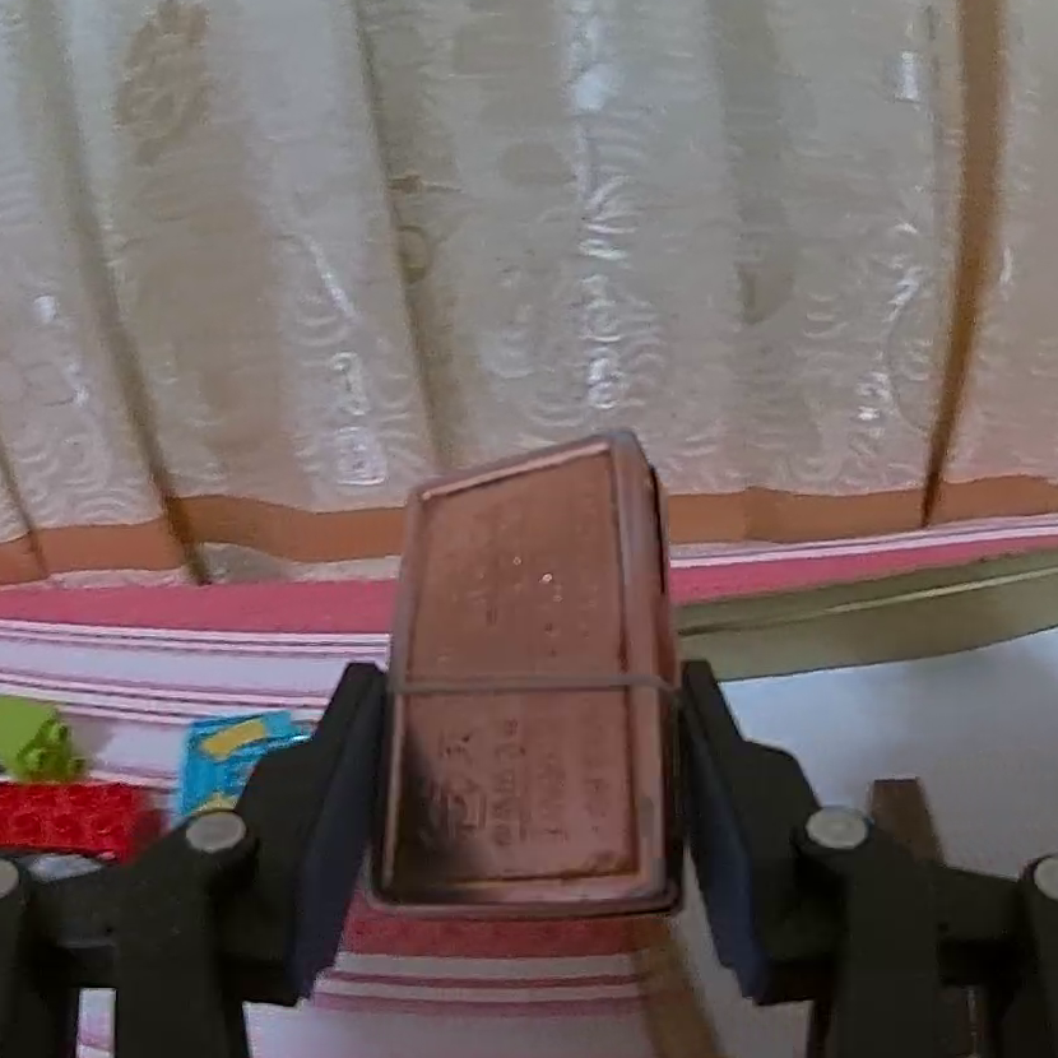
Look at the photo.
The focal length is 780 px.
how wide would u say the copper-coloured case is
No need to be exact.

about 0.04 m

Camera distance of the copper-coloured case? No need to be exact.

about 0.10 m

